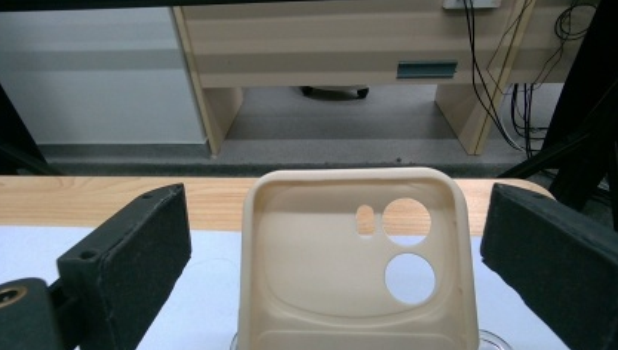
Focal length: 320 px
What's the depth of the phone case near (356, 266) in this frame (inches)?
Answer: 4.9 inches
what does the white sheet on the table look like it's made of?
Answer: probably paper
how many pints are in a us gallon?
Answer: 8 pints
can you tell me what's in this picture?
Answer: a beige phone case with camera cutouts is held up between two dark gripper fingers over a table, with a desk and some black cables in the background.
I'm checking: the spot at pixel (429, 79) further than 30 inches from the camera? Return a boolean.
Answer: True
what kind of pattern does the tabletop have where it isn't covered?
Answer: it has a light wood grain pattern.
